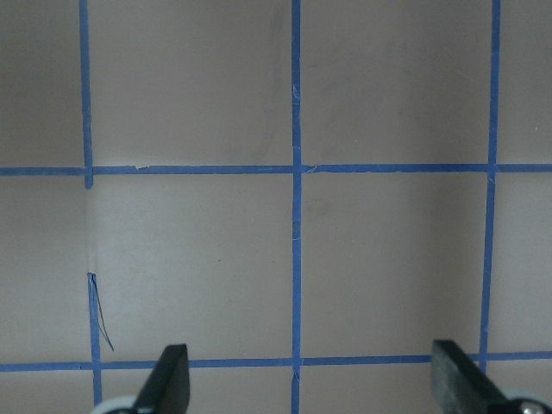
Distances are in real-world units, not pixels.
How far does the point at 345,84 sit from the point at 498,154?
20.7 cm

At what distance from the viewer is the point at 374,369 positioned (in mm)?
506

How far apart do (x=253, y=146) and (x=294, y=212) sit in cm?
9.4

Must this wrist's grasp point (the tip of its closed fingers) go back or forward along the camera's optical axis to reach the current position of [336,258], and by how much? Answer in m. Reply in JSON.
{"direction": "forward", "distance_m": 0.332}

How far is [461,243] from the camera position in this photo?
1.627ft

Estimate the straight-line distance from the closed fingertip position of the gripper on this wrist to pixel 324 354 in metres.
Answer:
0.368

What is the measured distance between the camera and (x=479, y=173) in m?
0.489

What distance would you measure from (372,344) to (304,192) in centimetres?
21.1

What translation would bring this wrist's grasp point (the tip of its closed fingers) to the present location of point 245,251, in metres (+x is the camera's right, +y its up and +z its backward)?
(-0.054, 0.003, -0.326)

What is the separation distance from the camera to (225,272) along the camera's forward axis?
0.487 meters

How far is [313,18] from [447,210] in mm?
281

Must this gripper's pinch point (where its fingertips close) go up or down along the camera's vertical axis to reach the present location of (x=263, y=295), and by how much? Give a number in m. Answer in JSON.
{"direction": "down", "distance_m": 0.052}

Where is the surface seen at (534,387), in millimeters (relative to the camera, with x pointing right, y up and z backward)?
(331, -240, -517)

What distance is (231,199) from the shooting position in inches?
18.88

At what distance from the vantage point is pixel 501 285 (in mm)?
503

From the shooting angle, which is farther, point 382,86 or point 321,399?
point 321,399

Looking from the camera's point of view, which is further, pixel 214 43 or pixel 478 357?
pixel 478 357

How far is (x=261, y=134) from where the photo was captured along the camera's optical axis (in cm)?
47.4

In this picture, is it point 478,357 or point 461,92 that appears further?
point 478,357

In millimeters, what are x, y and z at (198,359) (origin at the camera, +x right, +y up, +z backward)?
(-102, -193, -496)

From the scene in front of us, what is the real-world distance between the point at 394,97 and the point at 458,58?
0.293ft

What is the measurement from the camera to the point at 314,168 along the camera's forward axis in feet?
1.576

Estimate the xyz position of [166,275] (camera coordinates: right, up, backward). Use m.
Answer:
(-0.140, -0.087, -0.484)

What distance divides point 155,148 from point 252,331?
0.252m

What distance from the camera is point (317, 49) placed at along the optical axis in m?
0.468
